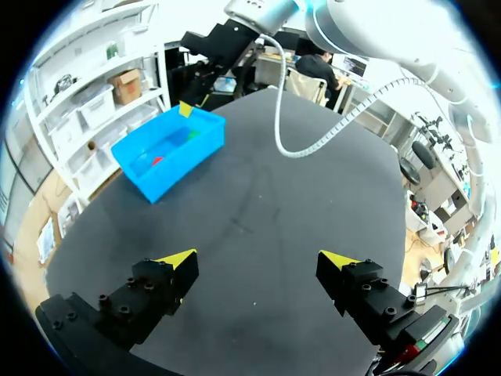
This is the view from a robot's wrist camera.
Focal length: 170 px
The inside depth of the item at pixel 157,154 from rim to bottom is 6.9 centimeters.
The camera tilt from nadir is 38 deg.
